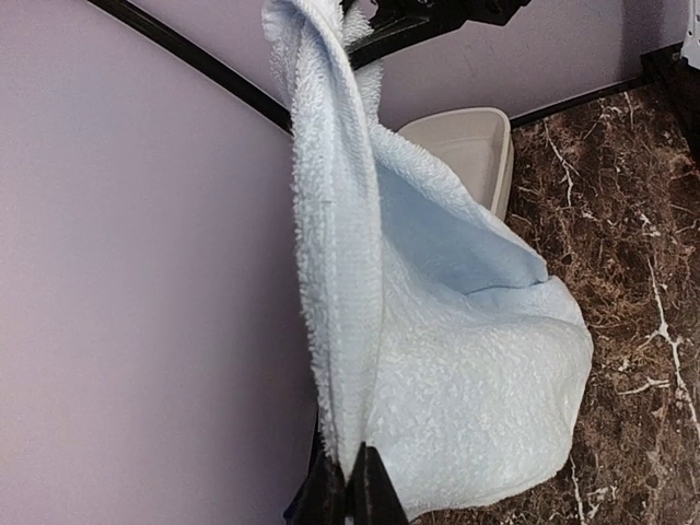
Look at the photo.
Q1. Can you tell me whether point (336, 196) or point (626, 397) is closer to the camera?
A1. point (336, 196)

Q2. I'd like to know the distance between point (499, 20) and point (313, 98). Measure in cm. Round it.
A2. 10

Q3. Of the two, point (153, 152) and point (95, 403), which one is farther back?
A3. point (153, 152)

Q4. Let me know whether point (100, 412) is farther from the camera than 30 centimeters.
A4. yep

